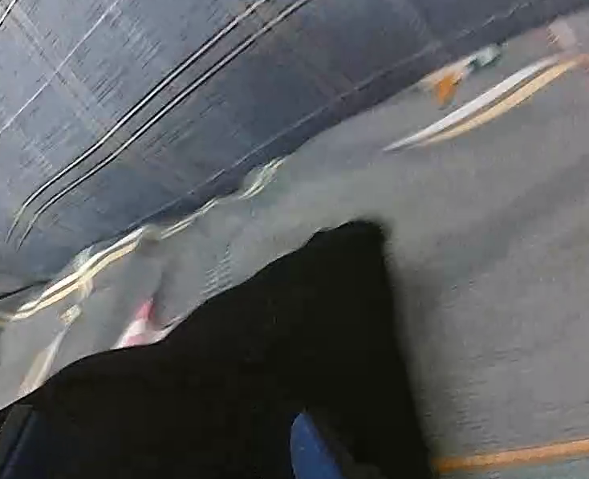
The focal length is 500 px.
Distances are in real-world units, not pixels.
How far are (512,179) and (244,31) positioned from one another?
0.201m

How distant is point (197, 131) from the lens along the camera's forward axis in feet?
1.215

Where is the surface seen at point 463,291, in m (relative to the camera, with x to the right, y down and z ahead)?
(0.070, 0.020, 0.194)

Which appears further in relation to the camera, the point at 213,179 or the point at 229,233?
the point at 213,179

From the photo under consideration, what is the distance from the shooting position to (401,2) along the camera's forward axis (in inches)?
11.33

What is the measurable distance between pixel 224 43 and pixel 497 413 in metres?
0.281

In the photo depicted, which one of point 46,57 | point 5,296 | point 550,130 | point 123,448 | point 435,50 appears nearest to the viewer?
point 123,448

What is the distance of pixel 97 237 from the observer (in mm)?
460

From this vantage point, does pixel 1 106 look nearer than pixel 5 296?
Yes

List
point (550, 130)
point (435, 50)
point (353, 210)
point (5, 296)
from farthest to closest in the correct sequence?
point (5, 296), point (435, 50), point (353, 210), point (550, 130)

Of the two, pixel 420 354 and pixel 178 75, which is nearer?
pixel 420 354

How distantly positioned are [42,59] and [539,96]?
1.180ft

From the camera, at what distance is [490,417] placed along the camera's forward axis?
0.158 meters

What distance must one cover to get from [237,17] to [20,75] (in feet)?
0.658

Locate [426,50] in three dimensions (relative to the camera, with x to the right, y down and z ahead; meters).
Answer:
(0.094, -0.125, 0.309)

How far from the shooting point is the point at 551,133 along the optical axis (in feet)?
0.694

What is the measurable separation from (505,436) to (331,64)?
0.257 meters

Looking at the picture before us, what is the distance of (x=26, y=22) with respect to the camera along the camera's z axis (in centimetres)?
33.3

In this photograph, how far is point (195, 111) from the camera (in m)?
0.359

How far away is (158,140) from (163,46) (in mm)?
81

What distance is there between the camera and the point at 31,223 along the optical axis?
456 millimetres

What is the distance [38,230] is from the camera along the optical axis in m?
0.462

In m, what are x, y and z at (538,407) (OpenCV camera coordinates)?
(0.088, 0.053, 0.149)
